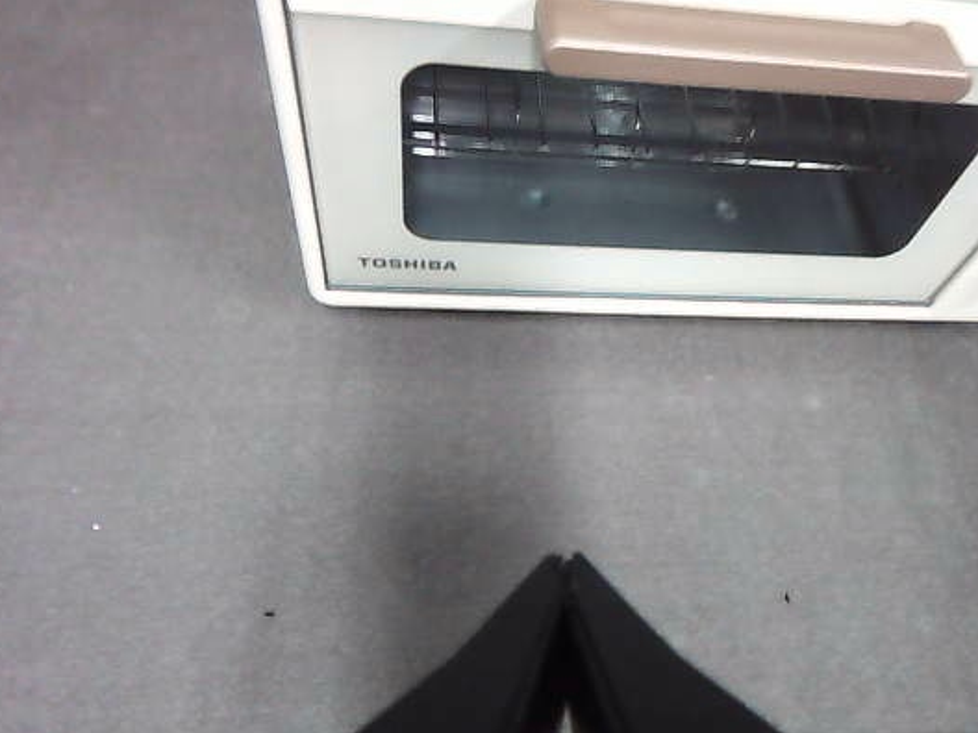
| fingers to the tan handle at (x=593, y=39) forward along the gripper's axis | 146mm. |
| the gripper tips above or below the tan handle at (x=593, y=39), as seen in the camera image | Below. |
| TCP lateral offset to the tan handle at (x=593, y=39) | 8mm right. |
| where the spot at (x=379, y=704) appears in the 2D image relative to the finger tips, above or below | Below. |
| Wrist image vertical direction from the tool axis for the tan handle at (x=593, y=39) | Up. |
